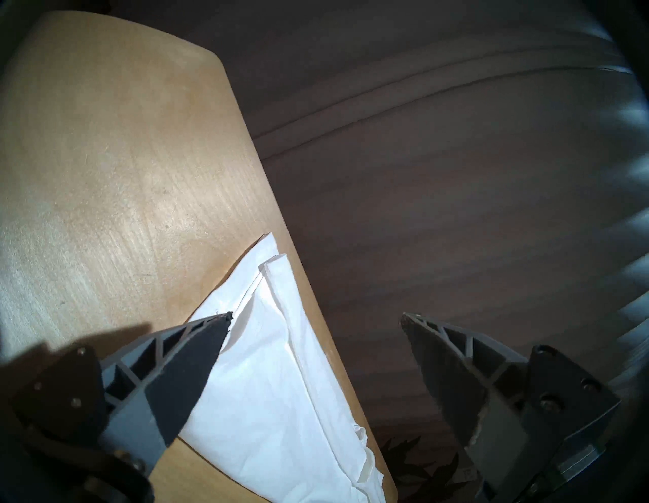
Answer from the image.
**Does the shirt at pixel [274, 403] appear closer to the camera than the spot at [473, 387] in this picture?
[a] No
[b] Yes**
[a]

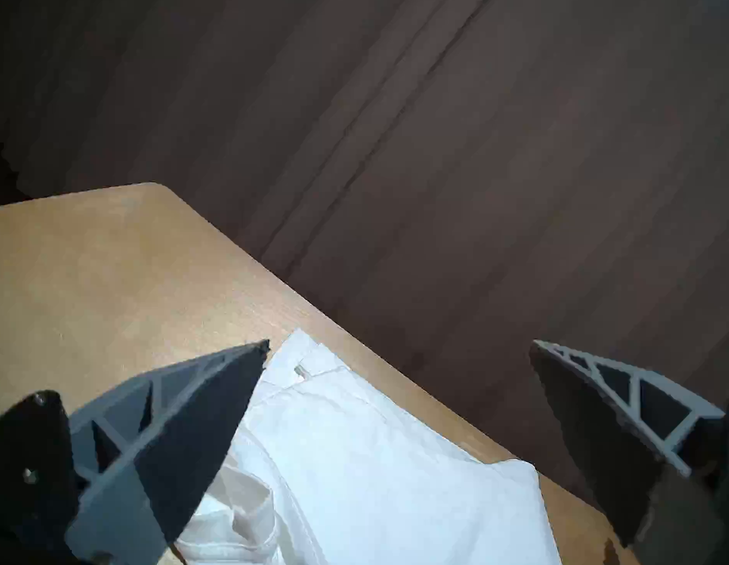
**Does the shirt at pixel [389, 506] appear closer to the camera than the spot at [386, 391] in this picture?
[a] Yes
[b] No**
[a]

